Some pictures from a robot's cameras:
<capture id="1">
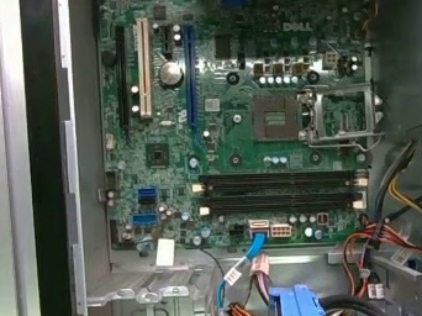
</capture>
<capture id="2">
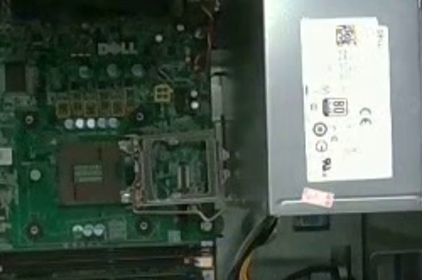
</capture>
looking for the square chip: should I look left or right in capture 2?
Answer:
left
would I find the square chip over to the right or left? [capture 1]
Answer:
right
